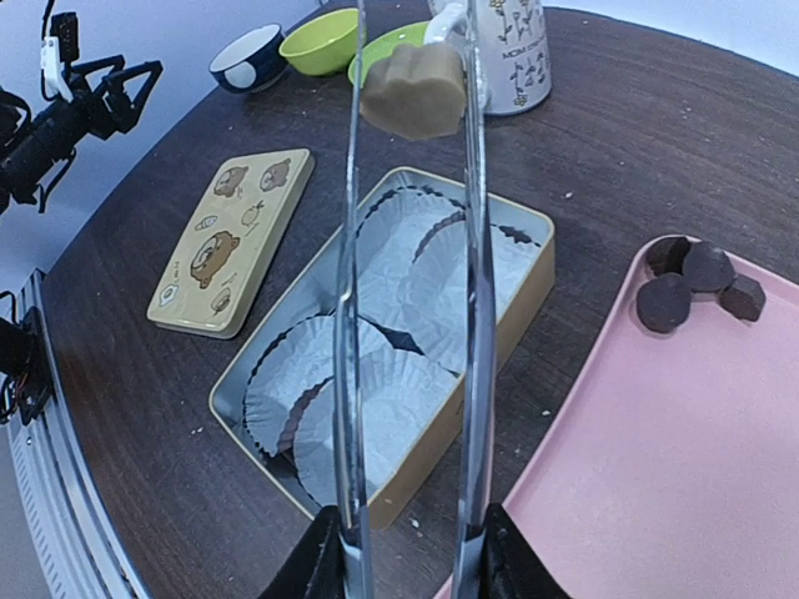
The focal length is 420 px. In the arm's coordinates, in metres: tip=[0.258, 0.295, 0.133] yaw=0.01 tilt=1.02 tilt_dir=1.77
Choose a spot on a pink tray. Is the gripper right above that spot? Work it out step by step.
Pink tray: at (656, 492)
Spot straight below the gripper: (483, 529)
Error right in the image ≈ 0.090 m
Error up in the image ≈ 0.006 m
Image right, in the arm's axes = (cos(yaw), sin(yaw)) = (cos(0.01), sin(0.01)) = (1.000, 0.010)
Image up, in the arm's axes = (-sin(yaw), cos(yaw)) = (-0.010, 1.000)
Move = error right * image right + error up * image up = 0.090 * (1.000, 0.010) + 0.006 * (-0.010, 1.000) = (0.090, 0.007) m
New position = tip + move = (0.258, 0.295) + (0.090, 0.007) = (0.348, 0.302) m
Distance to move = sqrt(0.090^2 + 0.007^2) = 0.090 m
Lined up (within 0.02 m)? 0.090 >= 0.02, so no
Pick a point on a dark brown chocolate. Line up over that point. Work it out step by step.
Dark brown chocolate: at (664, 298)
Spot straight below the gripper: (483, 529)
Error right in the image ≈ 0.113 m
Error up in the image ≈ 0.102 m
Image right, in the arm's axes = (cos(yaw), sin(yaw)) = (cos(0.01), sin(0.01)) = (1.000, 0.010)
Image up, in the arm's axes = (-sin(yaw), cos(yaw)) = (-0.010, 1.000)
Move = error right * image right + error up * image up = 0.113 * (1.000, 0.010) + 0.102 * (-0.010, 1.000) = (0.112, 0.103) m
New position = tip + move = (0.258, 0.295) + (0.112, 0.103) = (0.370, 0.398) m
Distance to move = sqrt(0.112^2 + 0.103^2) = 0.152 m
Lined up to begin with (within 0.02 m)? 0.152 >= 0.02, so no
